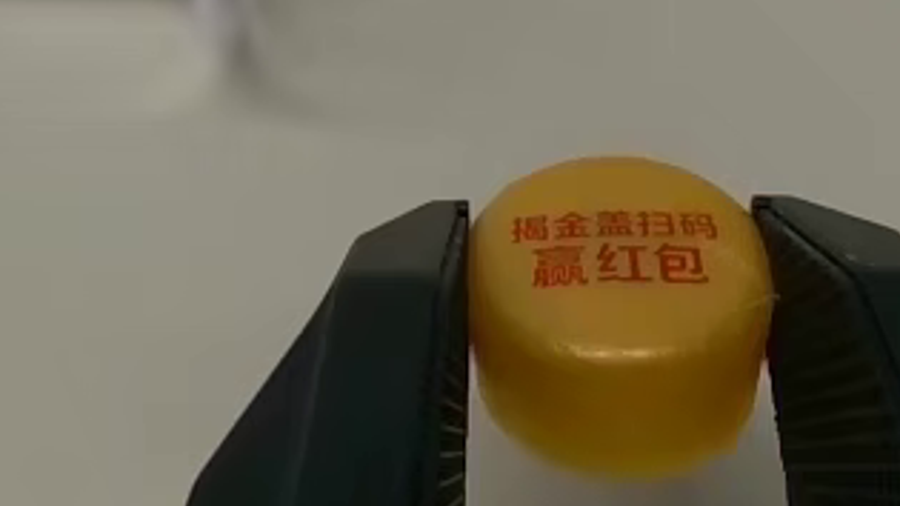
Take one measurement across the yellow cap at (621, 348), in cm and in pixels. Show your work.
Actual size ≈ 2.7 cm
Edges: (621, 158), (621, 478)
Size in pixels = 478 - 158 = 320 px
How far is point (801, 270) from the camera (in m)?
0.09
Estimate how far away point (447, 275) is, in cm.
8.4
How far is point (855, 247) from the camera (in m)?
0.09
